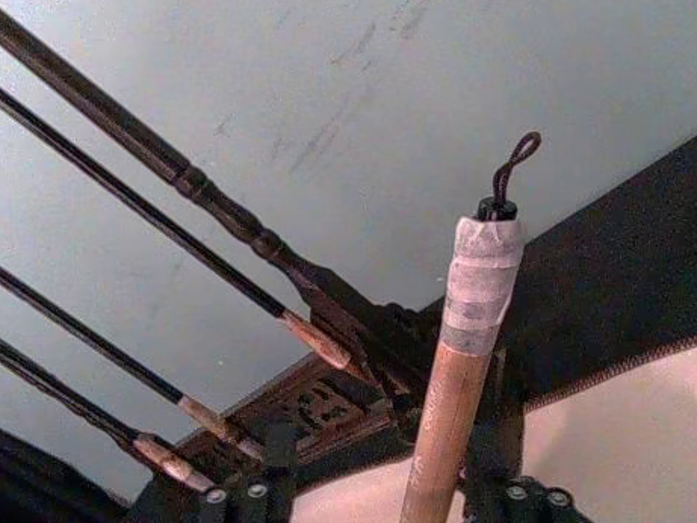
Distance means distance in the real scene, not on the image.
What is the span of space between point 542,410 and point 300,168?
24.8 centimetres

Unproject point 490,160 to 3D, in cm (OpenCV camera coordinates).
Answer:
(9.5, -6.7, 39.8)

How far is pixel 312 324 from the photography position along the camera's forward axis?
27.0cm

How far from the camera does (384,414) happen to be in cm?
30.4

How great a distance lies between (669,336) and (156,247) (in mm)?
444

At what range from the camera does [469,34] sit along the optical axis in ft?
1.14

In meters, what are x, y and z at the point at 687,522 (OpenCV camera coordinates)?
(0.117, 0.090, 0.202)

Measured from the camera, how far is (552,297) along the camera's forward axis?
1.171 ft

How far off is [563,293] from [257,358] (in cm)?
37.1

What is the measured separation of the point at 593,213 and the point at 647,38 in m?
0.11

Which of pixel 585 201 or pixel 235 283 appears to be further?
pixel 585 201

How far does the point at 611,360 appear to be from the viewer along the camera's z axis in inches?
11.11

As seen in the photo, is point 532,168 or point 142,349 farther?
point 142,349

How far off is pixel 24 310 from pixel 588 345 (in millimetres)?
652

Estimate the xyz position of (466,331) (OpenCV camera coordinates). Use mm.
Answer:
(30, 18, 149)

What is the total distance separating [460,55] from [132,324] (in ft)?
1.56

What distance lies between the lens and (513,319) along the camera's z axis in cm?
37.6

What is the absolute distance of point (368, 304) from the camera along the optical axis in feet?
0.89

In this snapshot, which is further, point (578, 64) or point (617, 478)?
point (578, 64)

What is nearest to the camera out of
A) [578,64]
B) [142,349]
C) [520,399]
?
[520,399]

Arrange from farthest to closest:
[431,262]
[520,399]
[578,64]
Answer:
[431,262], [578,64], [520,399]

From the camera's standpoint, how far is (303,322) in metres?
0.27

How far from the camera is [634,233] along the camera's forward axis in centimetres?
33.0
